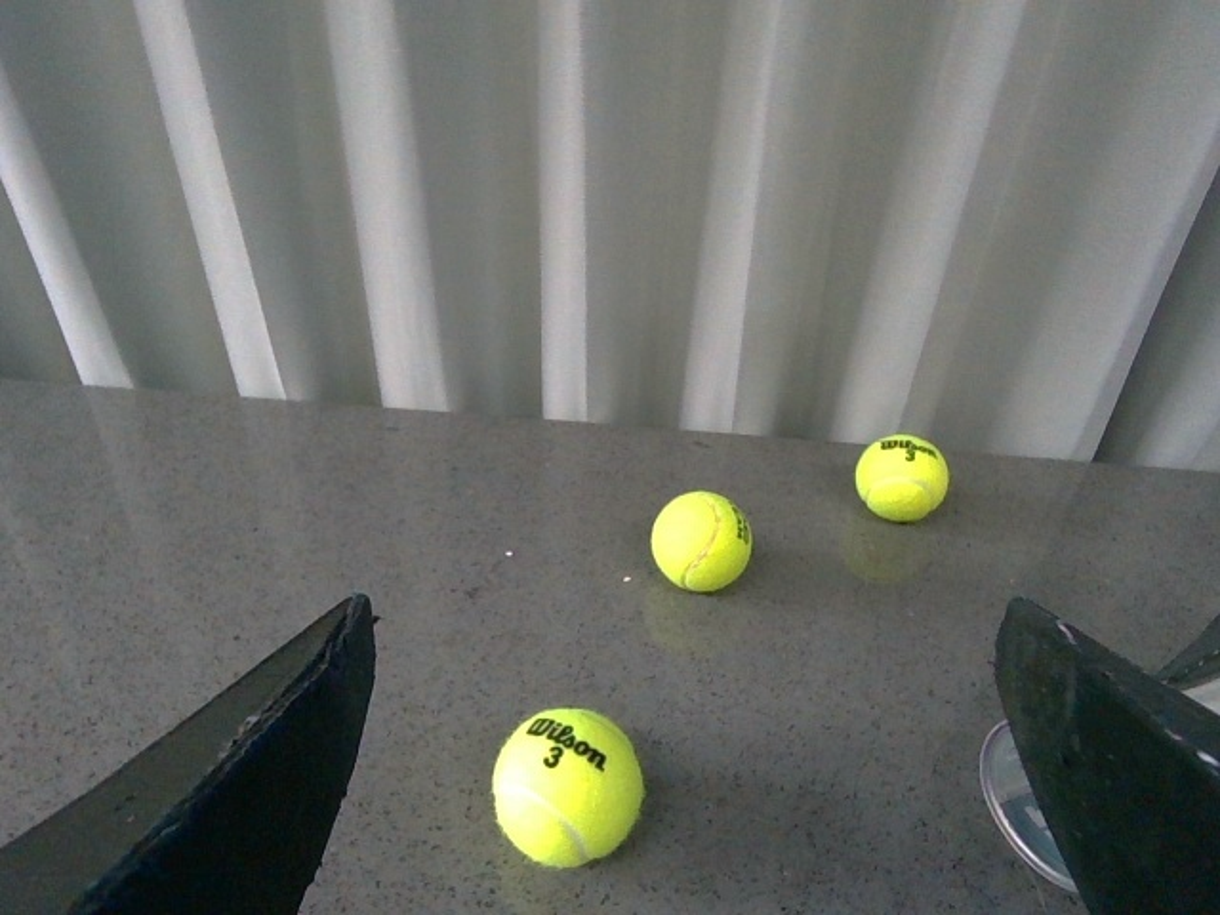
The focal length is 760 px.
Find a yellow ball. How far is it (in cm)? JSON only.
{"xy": [900, 471], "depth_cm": 58.0}
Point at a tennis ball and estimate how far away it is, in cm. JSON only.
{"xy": [565, 780], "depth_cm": 32.6}
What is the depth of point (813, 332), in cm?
67.5
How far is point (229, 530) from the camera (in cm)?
55.2
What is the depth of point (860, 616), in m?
0.506
